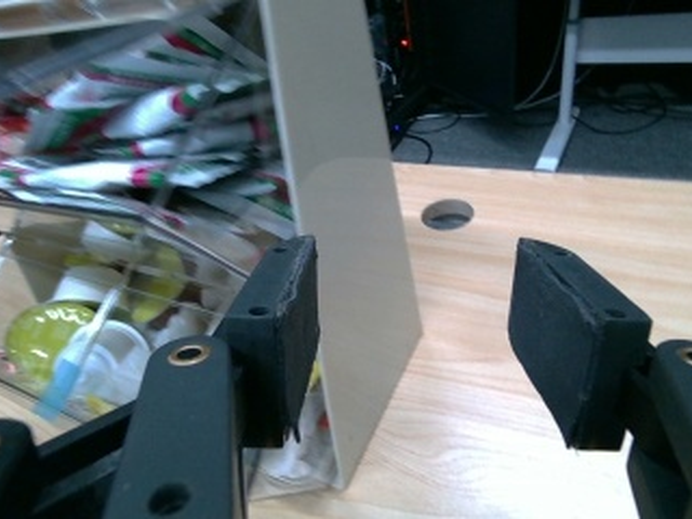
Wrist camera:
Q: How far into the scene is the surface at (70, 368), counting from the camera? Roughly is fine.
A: 262 millimeters
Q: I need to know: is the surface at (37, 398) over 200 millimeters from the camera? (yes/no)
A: yes
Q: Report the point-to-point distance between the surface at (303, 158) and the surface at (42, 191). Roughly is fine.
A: 95 millimeters
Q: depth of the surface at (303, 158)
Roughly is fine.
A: 190 millimeters
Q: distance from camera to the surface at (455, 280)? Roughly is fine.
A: 377 millimeters
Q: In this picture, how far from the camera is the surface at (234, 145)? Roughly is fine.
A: 189 millimeters
